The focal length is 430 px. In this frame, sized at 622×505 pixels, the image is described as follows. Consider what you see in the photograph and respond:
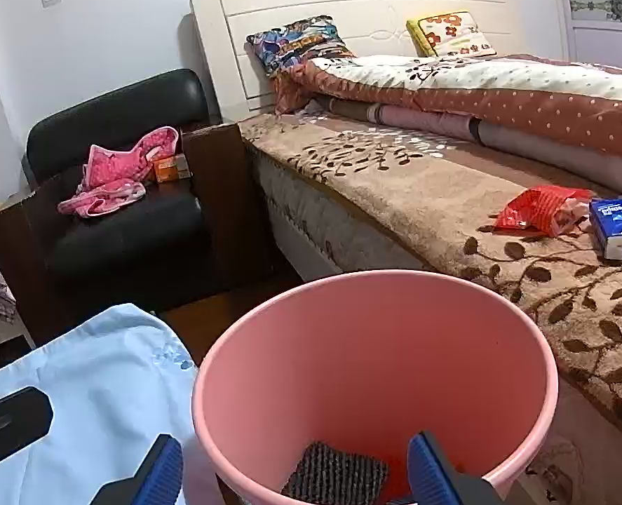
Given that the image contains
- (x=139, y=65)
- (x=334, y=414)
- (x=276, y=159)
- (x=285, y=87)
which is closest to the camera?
(x=334, y=414)

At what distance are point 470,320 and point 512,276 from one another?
89 millimetres

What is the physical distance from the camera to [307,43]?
66.23 inches

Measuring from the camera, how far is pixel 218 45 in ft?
5.557

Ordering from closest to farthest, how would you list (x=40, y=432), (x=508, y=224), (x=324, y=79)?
(x=40, y=432)
(x=508, y=224)
(x=324, y=79)

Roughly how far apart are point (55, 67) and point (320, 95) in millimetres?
1215

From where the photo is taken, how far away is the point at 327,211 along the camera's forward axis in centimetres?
82.7

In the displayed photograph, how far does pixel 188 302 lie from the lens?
1.423 m

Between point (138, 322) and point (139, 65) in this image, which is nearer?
point (138, 322)

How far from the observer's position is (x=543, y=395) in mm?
201

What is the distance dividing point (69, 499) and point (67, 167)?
1.665 m

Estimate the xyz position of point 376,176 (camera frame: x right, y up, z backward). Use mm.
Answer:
(103, 122, -675)

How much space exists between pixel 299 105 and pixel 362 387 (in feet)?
4.533

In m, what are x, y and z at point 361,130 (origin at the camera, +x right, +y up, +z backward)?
(0.120, 0.294, -1.004)

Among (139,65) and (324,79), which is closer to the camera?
(324,79)

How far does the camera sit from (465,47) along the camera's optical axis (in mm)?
1837

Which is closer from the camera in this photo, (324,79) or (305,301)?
(305,301)

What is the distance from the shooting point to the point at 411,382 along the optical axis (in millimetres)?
348

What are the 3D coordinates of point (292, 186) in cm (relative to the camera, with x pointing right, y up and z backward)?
(-4.3, 15.9, -103.6)

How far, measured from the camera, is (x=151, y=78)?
171.2 centimetres

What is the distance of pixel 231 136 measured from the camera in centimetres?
128.0

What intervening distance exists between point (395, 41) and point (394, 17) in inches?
5.08

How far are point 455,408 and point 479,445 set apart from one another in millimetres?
37
